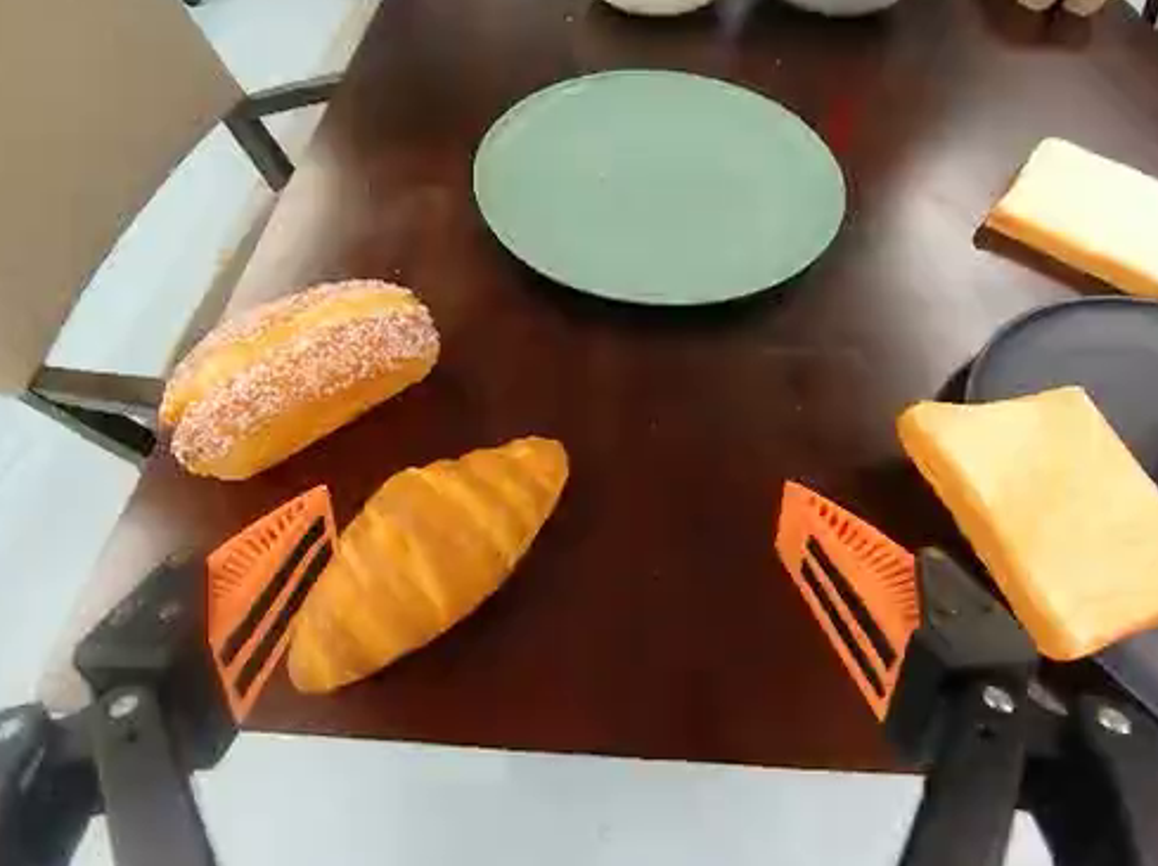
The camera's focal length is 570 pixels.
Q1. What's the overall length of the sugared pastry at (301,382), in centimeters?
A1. about 13.1 cm

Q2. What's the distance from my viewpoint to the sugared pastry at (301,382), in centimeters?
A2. about 25.7 cm

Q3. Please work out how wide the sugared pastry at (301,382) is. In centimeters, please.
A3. about 6.9 cm

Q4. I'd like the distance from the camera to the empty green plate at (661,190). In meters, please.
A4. about 0.393 m

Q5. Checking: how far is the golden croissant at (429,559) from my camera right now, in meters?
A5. about 0.220 m

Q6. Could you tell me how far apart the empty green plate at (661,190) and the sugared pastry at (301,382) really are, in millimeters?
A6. about 268 mm

